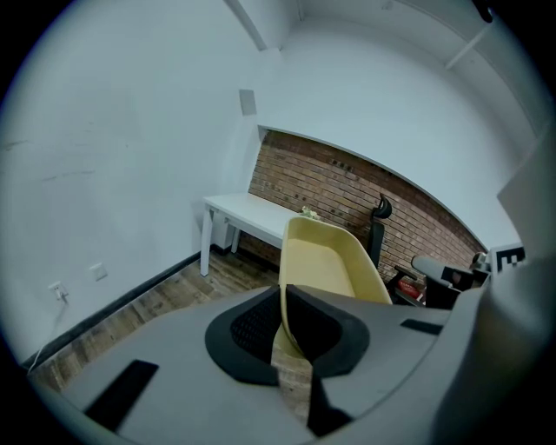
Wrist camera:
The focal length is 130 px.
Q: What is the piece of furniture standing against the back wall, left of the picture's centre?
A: It is a white table.
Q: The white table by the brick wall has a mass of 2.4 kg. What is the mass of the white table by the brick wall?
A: 2.4 kg
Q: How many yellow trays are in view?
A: There is one yellow tray.
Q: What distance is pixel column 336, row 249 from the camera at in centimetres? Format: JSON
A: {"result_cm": 19.5}
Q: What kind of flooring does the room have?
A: The room has a wood-look plank floor.
